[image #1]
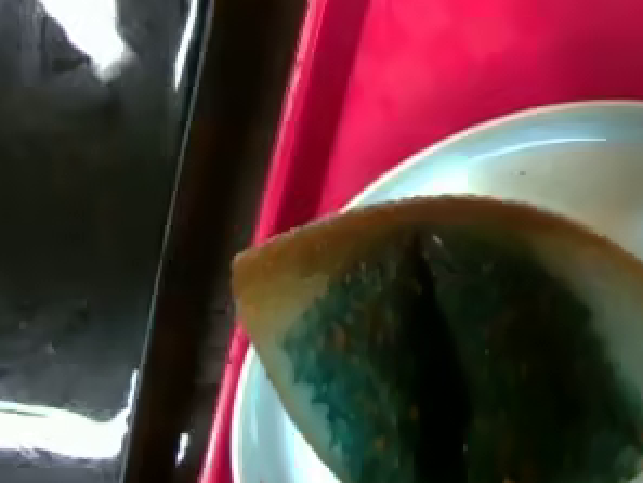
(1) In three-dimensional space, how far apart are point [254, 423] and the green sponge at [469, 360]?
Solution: roughly 131 millimetres
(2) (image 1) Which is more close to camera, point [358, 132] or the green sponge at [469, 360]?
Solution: The nearer one is the green sponge at [469, 360].
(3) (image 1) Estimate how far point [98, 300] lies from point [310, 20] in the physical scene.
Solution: Best guess: 93 millimetres.
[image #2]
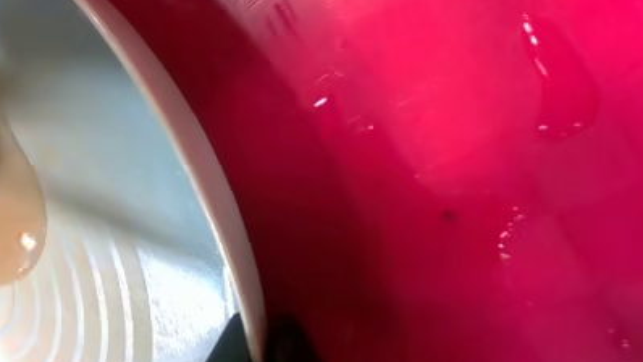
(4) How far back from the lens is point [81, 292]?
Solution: Close to 110 millimetres.
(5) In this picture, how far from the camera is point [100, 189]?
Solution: Looks like 100 millimetres.
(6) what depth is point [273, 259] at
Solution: Close to 93 millimetres.
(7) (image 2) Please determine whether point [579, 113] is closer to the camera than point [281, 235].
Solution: yep
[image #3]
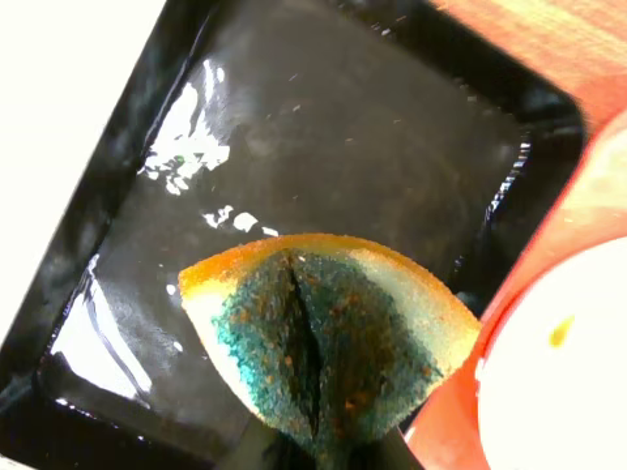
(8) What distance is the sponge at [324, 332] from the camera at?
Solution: Estimated at 71 millimetres.
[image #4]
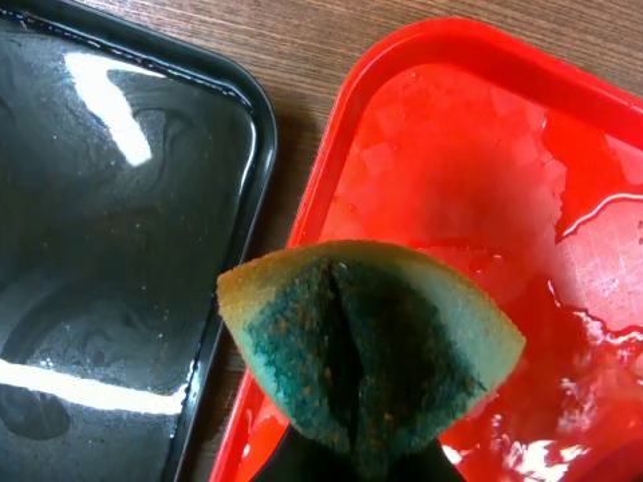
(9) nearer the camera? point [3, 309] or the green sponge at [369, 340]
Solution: The green sponge at [369, 340], it seems.
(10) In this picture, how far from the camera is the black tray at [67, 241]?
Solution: Looks like 184 millimetres.
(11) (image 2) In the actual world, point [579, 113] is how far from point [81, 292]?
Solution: 99 millimetres or so.
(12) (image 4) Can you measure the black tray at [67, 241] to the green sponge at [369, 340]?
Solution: Best guess: 159 millimetres.
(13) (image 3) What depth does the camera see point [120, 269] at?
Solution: 222 millimetres or so.
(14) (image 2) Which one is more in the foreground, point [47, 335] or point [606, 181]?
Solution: That's point [606, 181].
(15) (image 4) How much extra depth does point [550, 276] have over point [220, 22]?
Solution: 34 millimetres, approximately.
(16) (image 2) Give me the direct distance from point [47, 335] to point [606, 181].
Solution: About 115 millimetres apart.
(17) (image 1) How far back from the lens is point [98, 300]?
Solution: Looks like 199 millimetres.
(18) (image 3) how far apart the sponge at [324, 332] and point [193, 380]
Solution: 188 millimetres or so.
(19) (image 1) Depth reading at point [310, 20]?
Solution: Estimated at 160 millimetres.
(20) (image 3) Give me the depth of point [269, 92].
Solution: Looks like 209 millimetres.
